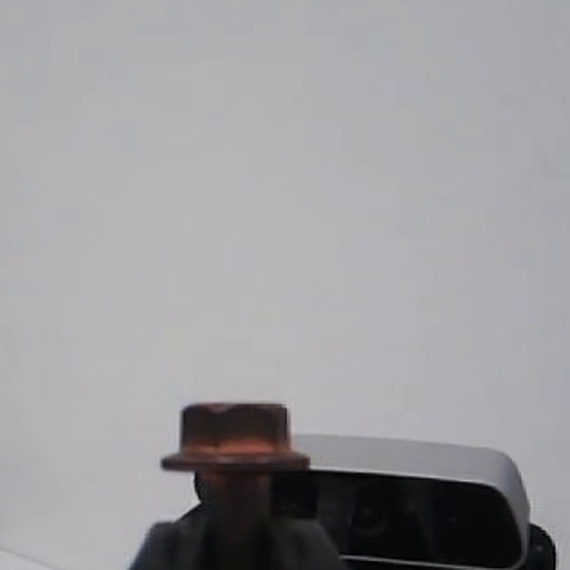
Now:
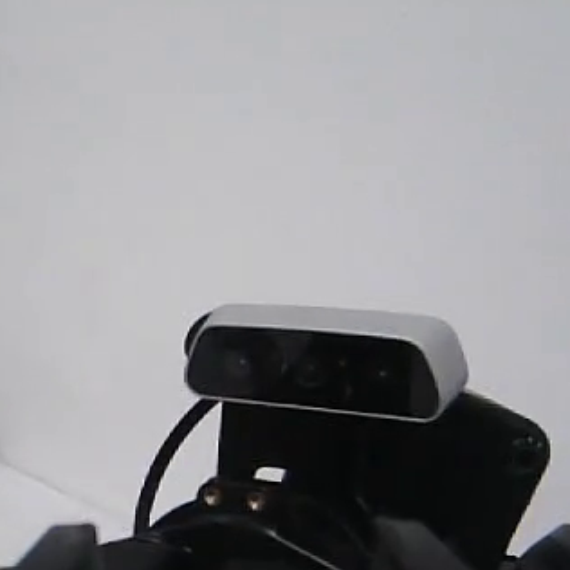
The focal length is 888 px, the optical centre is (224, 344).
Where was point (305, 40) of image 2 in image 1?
[218, 119]
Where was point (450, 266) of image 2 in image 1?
[378, 301]
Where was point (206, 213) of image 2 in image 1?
[152, 286]
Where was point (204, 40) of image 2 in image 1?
[130, 132]
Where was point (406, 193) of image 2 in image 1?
[328, 241]
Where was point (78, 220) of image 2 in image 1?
[39, 310]
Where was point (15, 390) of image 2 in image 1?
[0, 476]
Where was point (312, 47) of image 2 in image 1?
[225, 124]
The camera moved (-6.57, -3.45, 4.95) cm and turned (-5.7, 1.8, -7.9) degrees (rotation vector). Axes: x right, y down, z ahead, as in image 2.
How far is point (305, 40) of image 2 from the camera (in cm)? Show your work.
Same point in image 1: (218, 119)
Lens distortion: small
Corrected for the turn = (218, 119) rotated by (5.7, -1.8, 7.9) degrees = (228, 22)
Parallax in x = 228 - 305 = -77 px
Pixels from centre = 228 - 224 = 4 px
Depth = (focal length * move right - pixels from centre * move ahead) / parallax = (888 * (-6.57) - 4 * 4.95) / (-77) = (-5834.16 - 19.8) / (-77) = -5853.96 / (-77) = 76.0 cm
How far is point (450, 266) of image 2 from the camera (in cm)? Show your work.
Same point in image 1: (378, 301)
Lens distortion: small
Corrected for the turn = (378, 301) rotated by (5.7, -1.8, 7.9) degrees = (361, 232)
Parallax in x = 361 - 450 = -89 px
Pixels from centre = 361 - 224 = 137 px
Depth = (focal length * move right - pixels from centre * move ahead) / parallax = (888 * (-6.57) - 137 * 4.95) / (-89) = (-5834.16 - 678.15) / (-89) = -6512.31 / (-89) = 73.2 cm
